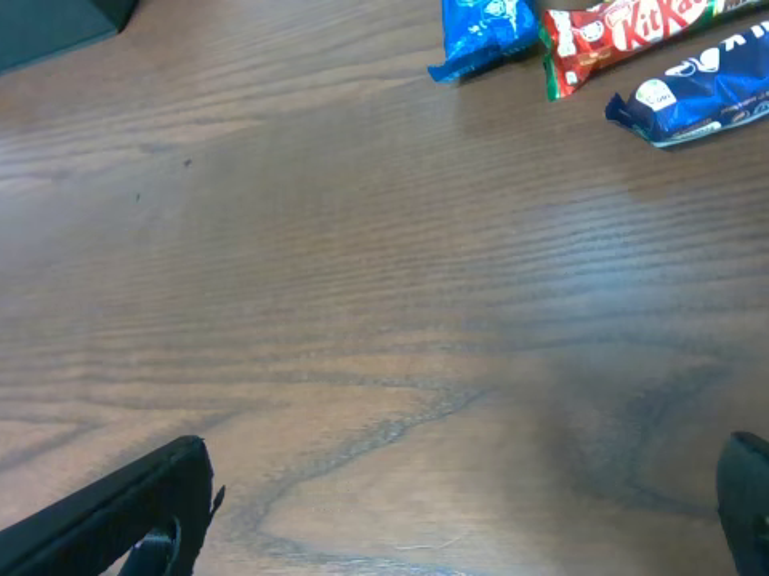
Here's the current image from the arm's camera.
Question: wrist view, fingers at the red snack bag located at 591,37, up or down?
Answer: up

Question: Could you tell me the side and height adjustment to line the gripper up with the Oreo packet located at 491,31 (inches)?
Answer: right by 0.6; up by 3.1

Question: From the wrist camera, does the red snack bag located at 591,37 show up left or right of the gripper?
Answer: right

